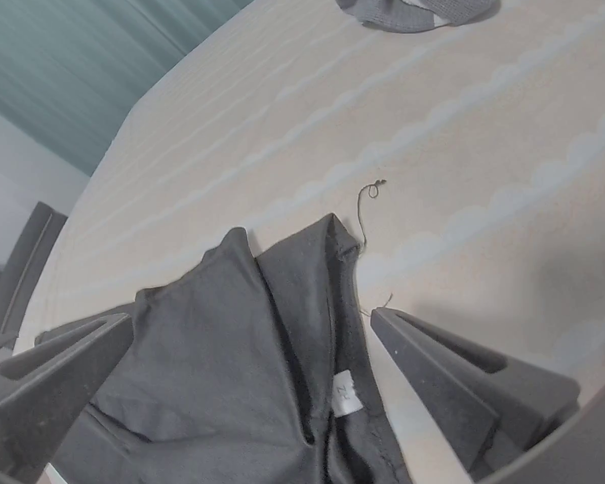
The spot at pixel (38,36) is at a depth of 0.744 m.
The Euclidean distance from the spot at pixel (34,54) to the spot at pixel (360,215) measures 2.176 m.
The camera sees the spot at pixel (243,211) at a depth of 0.231 m.
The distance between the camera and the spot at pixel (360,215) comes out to 0.170 m.
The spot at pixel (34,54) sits 0.825 m from the camera.
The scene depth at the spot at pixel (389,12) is 0.208 m.
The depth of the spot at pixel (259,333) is 0.165 m.
